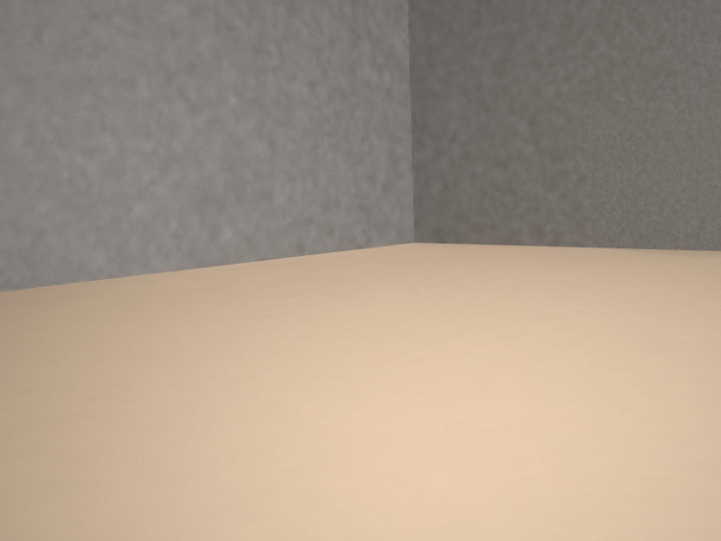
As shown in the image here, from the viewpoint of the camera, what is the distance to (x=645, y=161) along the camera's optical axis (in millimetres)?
4619

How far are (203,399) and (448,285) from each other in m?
1.77

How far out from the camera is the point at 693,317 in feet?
7.99

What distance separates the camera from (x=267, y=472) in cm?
132

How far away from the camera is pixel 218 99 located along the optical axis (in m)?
4.47

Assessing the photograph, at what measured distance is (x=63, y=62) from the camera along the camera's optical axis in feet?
12.5

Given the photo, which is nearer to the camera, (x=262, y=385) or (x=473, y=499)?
(x=473, y=499)

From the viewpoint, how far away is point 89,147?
3946mm

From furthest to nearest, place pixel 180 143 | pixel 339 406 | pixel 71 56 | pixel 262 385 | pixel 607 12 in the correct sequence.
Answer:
pixel 607 12
pixel 180 143
pixel 71 56
pixel 262 385
pixel 339 406

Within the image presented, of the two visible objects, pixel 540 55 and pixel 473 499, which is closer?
pixel 473 499

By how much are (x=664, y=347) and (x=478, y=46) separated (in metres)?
3.60

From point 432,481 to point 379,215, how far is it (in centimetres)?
431

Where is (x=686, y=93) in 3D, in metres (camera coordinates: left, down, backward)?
(-1.80, -0.94, -4.40)

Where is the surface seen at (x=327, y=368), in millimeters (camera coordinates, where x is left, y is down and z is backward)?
(71, 208, -1977)

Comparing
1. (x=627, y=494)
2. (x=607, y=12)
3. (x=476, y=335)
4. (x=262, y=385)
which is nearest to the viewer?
(x=627, y=494)

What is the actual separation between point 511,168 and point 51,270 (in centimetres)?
273

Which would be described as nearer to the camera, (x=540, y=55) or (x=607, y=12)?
(x=607, y=12)

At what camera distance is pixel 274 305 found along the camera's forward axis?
3.01 meters

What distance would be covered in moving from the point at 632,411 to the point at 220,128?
3361 millimetres

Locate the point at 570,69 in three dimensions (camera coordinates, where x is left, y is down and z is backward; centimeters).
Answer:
(-127, -118, -485)

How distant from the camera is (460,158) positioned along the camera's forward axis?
5466 millimetres

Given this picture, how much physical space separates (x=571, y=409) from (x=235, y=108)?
11.1ft

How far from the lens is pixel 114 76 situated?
13.1 ft
